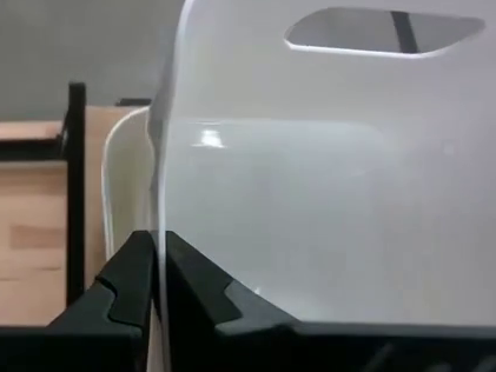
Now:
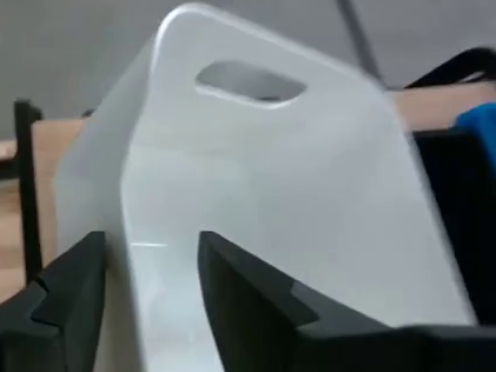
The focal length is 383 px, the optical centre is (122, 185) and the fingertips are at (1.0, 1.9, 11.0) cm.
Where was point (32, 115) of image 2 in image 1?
[86, 99]
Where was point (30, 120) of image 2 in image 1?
[84, 104]
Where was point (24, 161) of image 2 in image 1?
[75, 145]
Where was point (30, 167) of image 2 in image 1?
[81, 152]
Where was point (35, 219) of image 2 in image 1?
[82, 203]
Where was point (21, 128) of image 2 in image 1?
[75, 111]
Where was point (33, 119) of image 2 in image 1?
[86, 103]
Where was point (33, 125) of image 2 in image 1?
[87, 109]
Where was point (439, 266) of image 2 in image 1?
out of view
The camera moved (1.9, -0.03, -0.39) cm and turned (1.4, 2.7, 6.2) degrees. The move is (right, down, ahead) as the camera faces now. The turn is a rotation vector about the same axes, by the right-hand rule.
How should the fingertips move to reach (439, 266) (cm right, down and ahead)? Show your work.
Same point in image 1: out of view, so can't triangulate
Depth by eye ≈ 17.0 cm
Right of the camera ≈ 14.3 cm
Down from the camera ≈ 3.7 cm
Offset = (right, down, depth) - fingertips = (14.3, 3.7, 17.0) - (1.0, 1.9, 11.0) = (13.3, 1.8, 6.0) cm
Would the fingertips close on that exact spot? no
